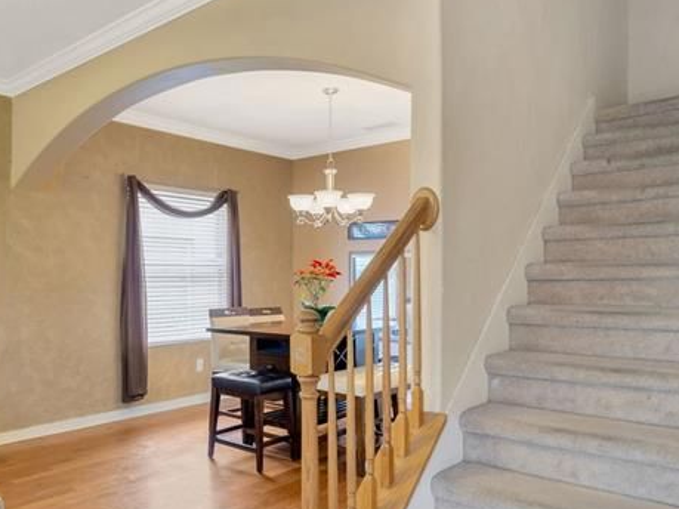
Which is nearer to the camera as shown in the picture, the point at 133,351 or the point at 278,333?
the point at 278,333

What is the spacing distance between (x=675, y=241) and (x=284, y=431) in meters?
2.84

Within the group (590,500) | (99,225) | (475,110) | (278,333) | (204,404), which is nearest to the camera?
(590,500)

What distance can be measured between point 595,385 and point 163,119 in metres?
4.24

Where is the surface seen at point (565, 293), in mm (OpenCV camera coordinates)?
(936, 181, 2850)

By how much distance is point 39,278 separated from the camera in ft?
14.1

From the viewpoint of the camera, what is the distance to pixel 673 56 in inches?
184

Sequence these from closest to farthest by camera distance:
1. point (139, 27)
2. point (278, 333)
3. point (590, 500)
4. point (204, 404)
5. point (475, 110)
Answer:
point (590, 500) < point (475, 110) < point (139, 27) < point (278, 333) < point (204, 404)

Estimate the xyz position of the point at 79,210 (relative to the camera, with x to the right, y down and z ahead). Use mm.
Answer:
(-2209, -367, 4618)

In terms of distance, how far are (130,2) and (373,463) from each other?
255 cm

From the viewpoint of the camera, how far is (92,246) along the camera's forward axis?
4.72 meters

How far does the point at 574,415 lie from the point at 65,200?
154 inches

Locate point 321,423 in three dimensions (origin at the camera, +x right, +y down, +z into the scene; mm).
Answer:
(-181, 1246, 4337)

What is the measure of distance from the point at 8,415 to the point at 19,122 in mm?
2210

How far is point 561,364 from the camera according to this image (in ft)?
8.08

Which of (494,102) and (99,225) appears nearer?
(494,102)

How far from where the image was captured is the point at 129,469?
3620 millimetres

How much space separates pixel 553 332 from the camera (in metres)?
2.70

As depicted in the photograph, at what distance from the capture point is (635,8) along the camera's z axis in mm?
4809

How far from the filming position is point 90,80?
349 centimetres

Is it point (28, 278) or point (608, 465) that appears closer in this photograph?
point (608, 465)

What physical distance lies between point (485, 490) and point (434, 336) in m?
0.54

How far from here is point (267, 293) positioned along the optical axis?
6.56m
